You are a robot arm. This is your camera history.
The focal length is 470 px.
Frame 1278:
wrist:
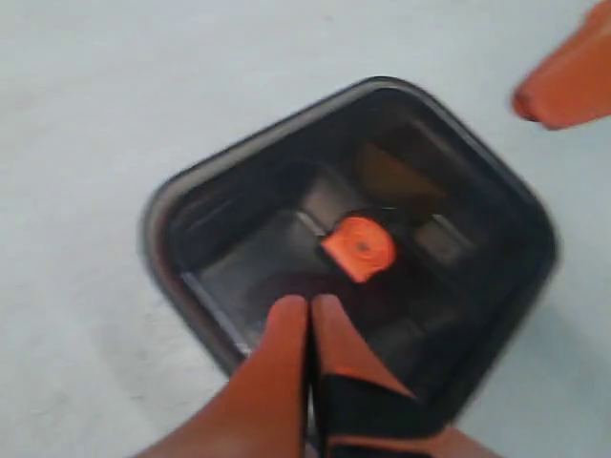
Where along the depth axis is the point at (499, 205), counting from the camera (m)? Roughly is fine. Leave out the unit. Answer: 0.32
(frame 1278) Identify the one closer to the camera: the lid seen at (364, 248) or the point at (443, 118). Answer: lid seen at (364, 248)
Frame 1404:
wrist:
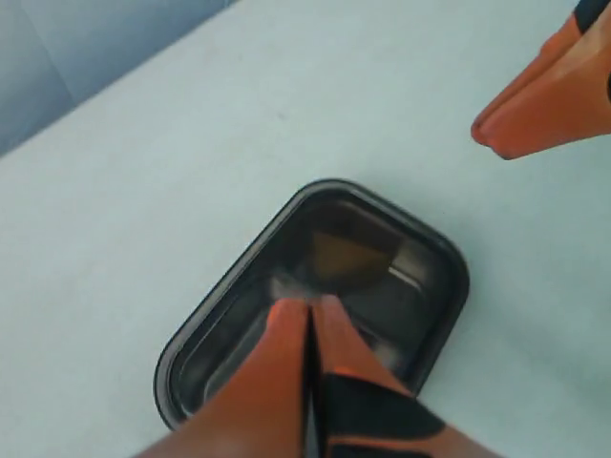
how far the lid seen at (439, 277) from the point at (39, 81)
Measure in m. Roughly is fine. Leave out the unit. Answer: 0.47
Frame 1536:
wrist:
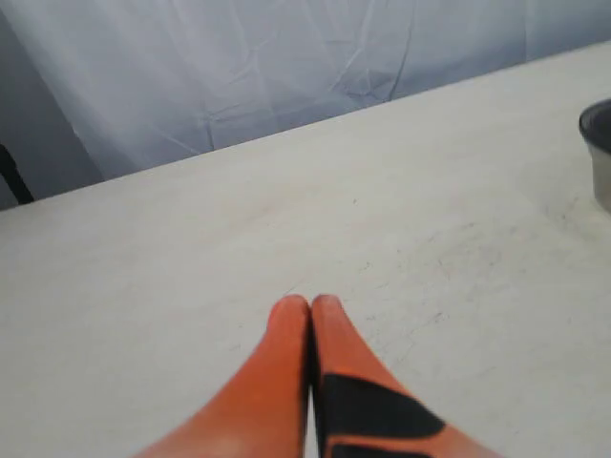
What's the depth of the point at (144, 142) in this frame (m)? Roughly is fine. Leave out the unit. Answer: 0.74
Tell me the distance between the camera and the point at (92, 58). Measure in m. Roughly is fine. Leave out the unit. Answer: 0.67
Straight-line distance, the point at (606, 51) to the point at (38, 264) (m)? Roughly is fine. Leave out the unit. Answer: 0.78
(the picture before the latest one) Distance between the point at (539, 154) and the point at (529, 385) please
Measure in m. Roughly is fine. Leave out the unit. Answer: 0.26
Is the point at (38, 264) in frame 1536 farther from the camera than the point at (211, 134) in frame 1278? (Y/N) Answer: Y.
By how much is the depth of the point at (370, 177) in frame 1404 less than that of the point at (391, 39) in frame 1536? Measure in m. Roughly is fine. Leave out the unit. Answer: 0.19
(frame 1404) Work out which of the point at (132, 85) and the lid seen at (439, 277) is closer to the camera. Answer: lid seen at (439, 277)
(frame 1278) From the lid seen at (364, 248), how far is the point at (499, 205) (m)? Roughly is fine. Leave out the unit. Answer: 0.13
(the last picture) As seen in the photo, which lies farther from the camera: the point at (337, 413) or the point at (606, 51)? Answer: point at (606, 51)
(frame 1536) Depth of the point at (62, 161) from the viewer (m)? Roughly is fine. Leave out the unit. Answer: 0.75
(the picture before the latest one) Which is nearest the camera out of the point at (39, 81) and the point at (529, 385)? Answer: point at (529, 385)
